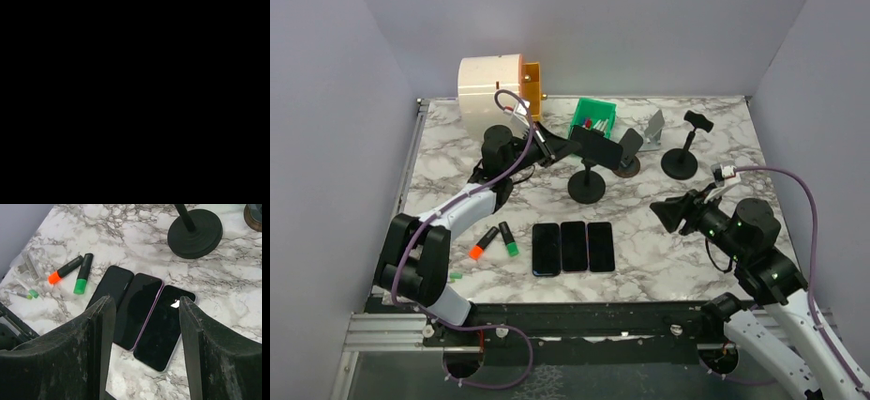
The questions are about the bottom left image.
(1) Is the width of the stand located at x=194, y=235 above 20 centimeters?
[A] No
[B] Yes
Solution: [A] No
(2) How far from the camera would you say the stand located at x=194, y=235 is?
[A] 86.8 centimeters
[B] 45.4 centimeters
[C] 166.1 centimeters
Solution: [B] 45.4 centimeters
